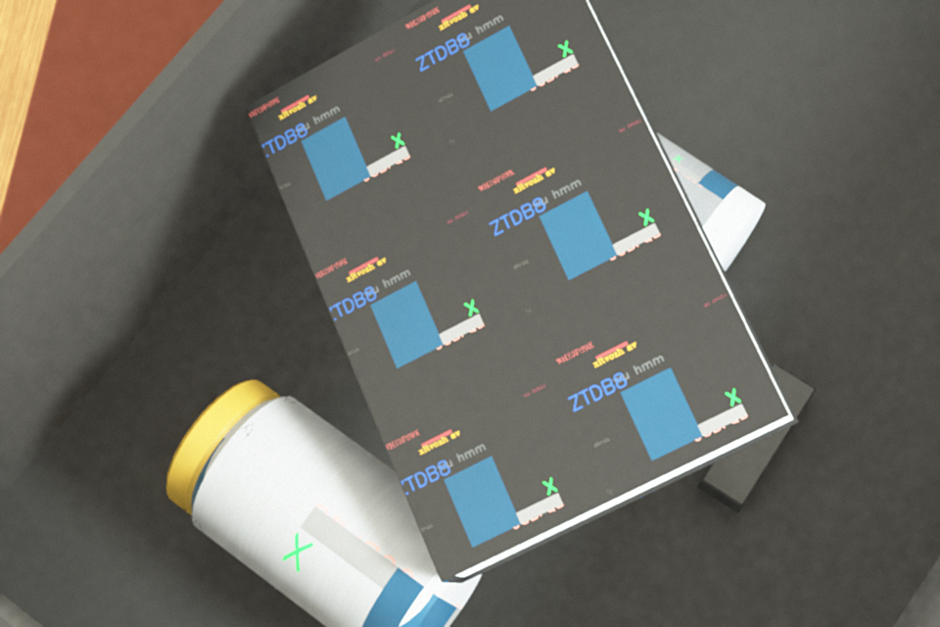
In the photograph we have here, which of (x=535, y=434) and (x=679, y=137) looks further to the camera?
(x=679, y=137)

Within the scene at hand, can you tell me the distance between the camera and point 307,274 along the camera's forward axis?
34.14 inches

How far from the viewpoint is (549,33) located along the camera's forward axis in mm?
717

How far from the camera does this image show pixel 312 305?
862 millimetres

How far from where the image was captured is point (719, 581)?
81.5 centimetres

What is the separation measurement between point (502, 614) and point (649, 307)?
0.663 feet

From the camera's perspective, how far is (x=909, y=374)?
2.780ft

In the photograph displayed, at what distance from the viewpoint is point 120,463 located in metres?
0.836

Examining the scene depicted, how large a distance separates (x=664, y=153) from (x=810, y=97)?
205 mm

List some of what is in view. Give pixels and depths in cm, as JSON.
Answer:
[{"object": "book", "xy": [514, 273], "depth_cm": 70.5}]

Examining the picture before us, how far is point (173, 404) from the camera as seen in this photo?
2.775 feet

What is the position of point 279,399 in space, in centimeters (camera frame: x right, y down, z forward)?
(-8.6, 3.9, 76.4)

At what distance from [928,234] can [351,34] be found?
0.314m

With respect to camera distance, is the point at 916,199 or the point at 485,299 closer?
the point at 485,299

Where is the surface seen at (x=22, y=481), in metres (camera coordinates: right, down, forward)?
(-0.221, 0.083, 0.834)

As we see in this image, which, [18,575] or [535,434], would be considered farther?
[18,575]

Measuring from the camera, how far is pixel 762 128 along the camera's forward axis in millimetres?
891

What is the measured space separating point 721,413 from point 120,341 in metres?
0.326
